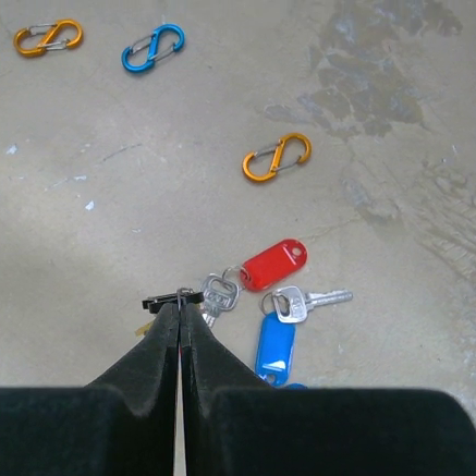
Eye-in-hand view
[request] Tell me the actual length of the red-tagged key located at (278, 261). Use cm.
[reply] around 4.9 cm
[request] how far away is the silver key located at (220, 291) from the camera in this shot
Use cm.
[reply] around 28.3 cm
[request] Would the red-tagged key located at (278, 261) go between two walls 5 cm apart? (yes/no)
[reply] yes
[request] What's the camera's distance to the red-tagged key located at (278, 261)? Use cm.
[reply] around 28.4 cm
